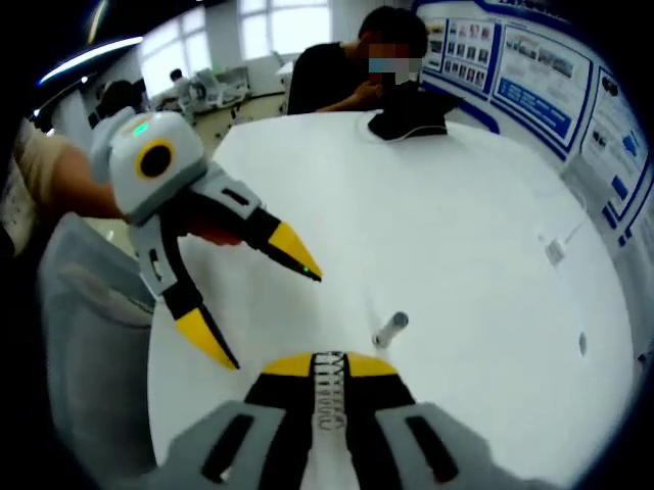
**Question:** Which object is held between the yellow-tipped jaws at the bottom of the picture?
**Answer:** A coiled metal spring

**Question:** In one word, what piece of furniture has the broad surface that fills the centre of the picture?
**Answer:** Table

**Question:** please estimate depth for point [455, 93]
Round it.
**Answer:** Roughly 202 centimeters

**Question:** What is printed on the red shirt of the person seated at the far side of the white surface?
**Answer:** The shirt worn by that person is black rather than red, and no print is discernible on it.

